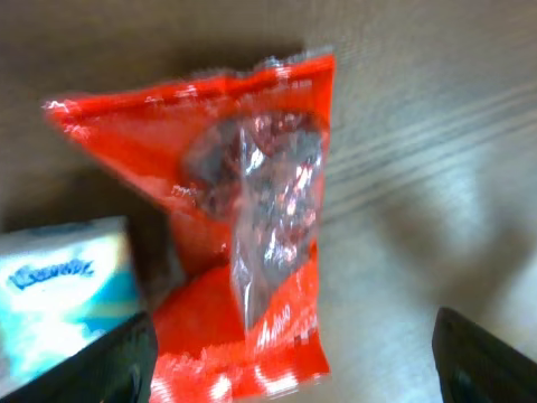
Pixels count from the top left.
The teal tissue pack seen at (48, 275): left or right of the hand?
Left.
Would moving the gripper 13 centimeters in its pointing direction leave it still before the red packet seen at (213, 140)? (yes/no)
No.
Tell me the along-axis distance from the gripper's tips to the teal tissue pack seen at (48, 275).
1.4 inches.
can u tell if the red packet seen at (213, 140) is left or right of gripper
Left.
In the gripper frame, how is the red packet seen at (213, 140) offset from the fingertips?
Left by 1.2 inches, then up by 1.3 inches, then forward by 2.4 inches.
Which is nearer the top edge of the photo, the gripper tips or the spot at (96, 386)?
The gripper tips.
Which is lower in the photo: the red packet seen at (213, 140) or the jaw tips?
The jaw tips.
